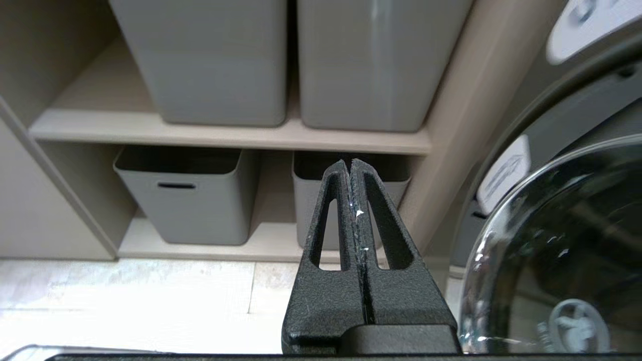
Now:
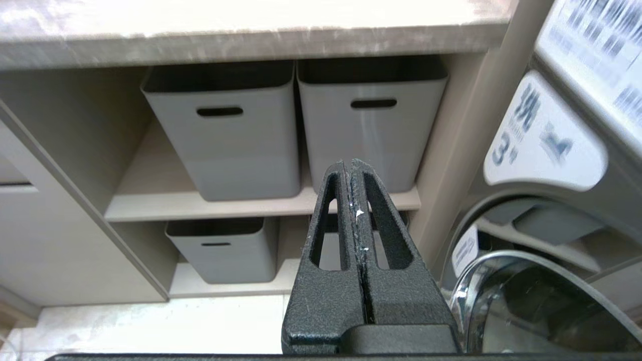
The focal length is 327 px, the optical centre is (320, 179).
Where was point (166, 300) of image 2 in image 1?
[115, 259]
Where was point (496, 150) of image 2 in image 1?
[578, 5]
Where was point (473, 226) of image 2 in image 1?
[521, 138]
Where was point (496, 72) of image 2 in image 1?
out of view
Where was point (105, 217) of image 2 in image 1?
[31, 131]
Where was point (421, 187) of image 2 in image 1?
[433, 126]
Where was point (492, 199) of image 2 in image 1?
[562, 85]
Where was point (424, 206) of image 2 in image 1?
[434, 150]
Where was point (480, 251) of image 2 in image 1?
[534, 165]
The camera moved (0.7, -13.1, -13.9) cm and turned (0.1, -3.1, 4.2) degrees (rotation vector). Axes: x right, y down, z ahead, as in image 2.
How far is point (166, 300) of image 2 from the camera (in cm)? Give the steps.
Match in image 1: (115, 259)
Lens distortion: small
Without the rotation = (115, 259) rotated by (-0.1, 3.1, -4.2) degrees = (145, 271)
Shift in y = 271 - 300 = -29 px
Pixels from centre = 271 - 179 = 92 px
Depth = (focal length * move down - pixels from centre * move ahead) / shift = (327 * (-13.1) - 92 * (-13.9)) / (-29) = (-4283.7 - (-1278.8)) / (-29) = -3004.9 / (-29) = 103.6 cm
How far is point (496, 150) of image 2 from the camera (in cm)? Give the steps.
Match in image 1: (578, 5)
Lens distortion: small
Without the rotation = (578, 5) rotated by (-0.1, 3.1, -4.2) degrees = (593, -22)
Shift in y = -22 - 150 = -172 px
Pixels from centre = -22 - 179 = -201 px
Depth = (focal length * move down - pixels from centre * move ahead) / shift = (327 * (-13.1) - (-201) * (-13.9)) / (-172) = (-4283.7 - 2793.9) / (-172) = -7077.6 / (-172) = 41.1 cm
